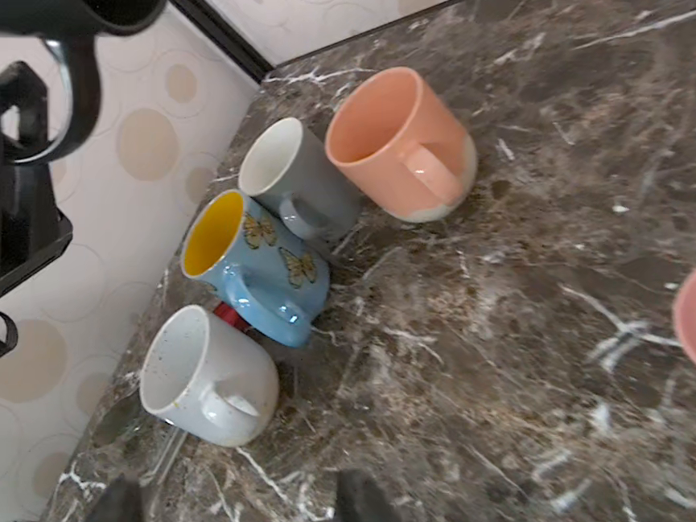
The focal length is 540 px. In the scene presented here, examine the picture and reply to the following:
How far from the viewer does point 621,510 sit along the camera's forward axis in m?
0.304

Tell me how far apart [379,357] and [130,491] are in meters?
0.354

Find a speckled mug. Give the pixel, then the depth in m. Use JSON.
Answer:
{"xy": [208, 376], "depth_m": 0.418}

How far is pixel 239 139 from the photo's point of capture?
0.791 m

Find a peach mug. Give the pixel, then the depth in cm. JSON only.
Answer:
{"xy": [399, 146], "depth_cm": 39.0}

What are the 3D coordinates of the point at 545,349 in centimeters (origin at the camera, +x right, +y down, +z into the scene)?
(11.3, 4.6, 36.2)

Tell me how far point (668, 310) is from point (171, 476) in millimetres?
430

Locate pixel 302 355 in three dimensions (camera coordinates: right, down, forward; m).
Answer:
(-0.044, 0.076, 0.491)

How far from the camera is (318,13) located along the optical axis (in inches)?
29.03

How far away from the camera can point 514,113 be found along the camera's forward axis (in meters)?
0.465

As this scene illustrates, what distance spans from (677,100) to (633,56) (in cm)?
5.3

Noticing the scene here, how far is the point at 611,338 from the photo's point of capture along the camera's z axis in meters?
0.341

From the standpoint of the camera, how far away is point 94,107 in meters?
0.161

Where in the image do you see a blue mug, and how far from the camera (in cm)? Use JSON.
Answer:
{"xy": [257, 267], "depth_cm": 44.0}

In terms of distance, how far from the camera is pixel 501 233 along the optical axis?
16.47 inches

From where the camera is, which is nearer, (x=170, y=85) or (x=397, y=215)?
(x=397, y=215)

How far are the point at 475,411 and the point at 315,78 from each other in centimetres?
49.3

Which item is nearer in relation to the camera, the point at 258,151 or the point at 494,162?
the point at 494,162

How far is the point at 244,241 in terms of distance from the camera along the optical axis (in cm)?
43.2
